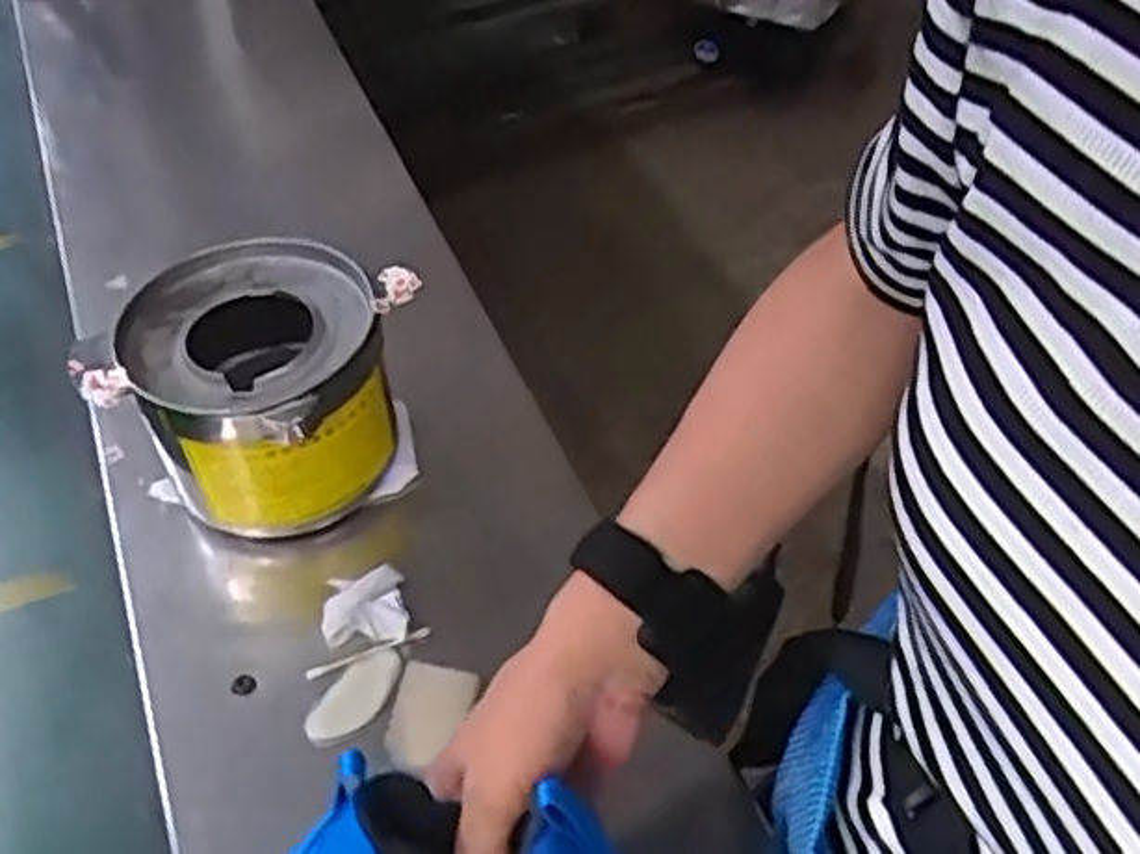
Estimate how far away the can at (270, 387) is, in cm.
65.6
